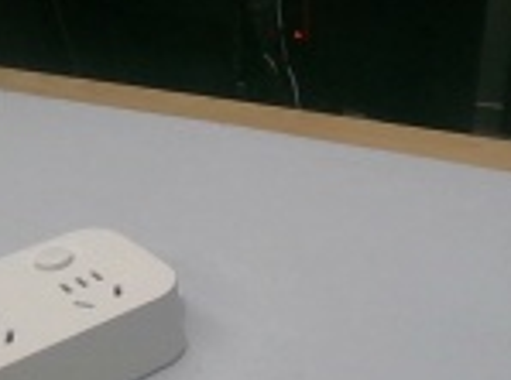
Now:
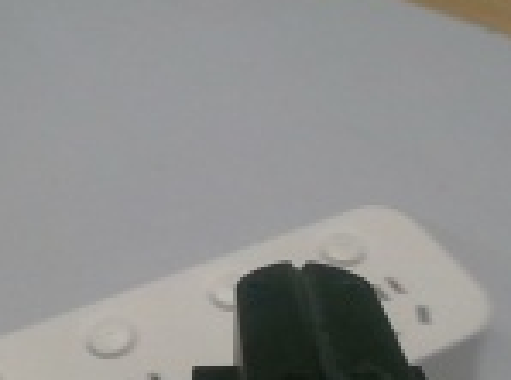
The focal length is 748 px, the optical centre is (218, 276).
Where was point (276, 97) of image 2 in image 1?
[33, 188]
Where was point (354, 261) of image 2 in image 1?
[63, 264]
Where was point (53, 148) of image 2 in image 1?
out of view
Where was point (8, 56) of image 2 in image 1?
out of view
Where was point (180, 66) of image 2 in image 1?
out of view
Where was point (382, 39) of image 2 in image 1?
[133, 140]
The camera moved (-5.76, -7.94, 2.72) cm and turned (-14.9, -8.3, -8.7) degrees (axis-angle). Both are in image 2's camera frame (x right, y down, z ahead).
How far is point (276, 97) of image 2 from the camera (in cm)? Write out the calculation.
Same point in image 1: (33, 188)
Lens distortion: small
Corrected for the turn = (33, 188) rotated by (14.9, 8.3, 8.7) degrees = (167, -36)
Disparity in y = -36 - 97 = -133 px
Pixels from centre = -36 - 276 = -312 px
Depth = (focal length * move down - pixels from centre * move ahead) / disparity = (748 * (-7.94) - (-312) * 2.72) / (-133) = (-5939.12 - (-848.64)) / (-133) = -5090.48 / (-133) = 38.3 cm
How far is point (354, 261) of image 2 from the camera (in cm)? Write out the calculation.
Same point in image 1: (63, 264)
Lens distortion: small
Corrected for the turn = (63, 264) rotated by (14.9, 8.3, 8.7) degrees = (188, 51)
Disparity in y = 51 - 261 = -210 px
Pixels from centre = 51 - 276 = -225 px
Depth = (focal length * move down - pixels from centre * move ahead) / disparity = (748 * (-7.94) - (-225) * 2.72) / (-210) = (-5939.12 - (-612)) / (-210) = -5327.12 / (-210) = 25.4 cm
